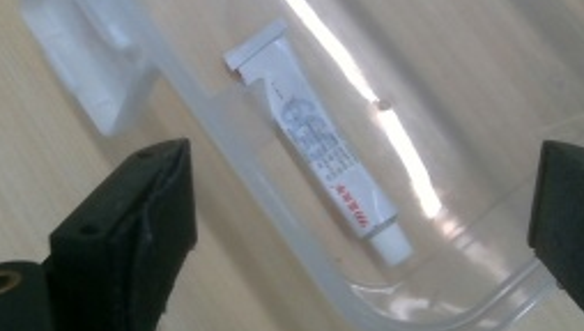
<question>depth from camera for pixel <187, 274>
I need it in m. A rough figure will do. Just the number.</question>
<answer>0.24</answer>
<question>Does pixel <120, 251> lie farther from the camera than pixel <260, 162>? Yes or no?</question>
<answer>no</answer>
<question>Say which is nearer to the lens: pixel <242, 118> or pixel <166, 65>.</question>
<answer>pixel <166, 65></answer>
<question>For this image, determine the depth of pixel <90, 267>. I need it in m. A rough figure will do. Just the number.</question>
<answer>0.07</answer>
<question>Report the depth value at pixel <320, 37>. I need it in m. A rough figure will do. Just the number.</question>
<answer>0.25</answer>
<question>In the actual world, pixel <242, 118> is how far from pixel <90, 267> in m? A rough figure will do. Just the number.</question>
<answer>0.18</answer>
